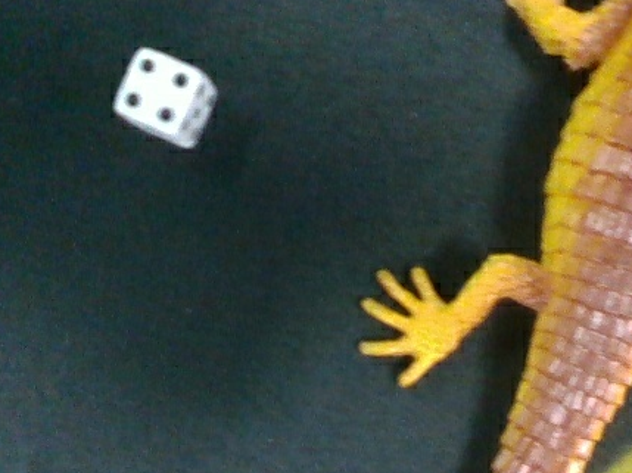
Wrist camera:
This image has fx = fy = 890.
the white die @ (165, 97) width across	0.021 metres.
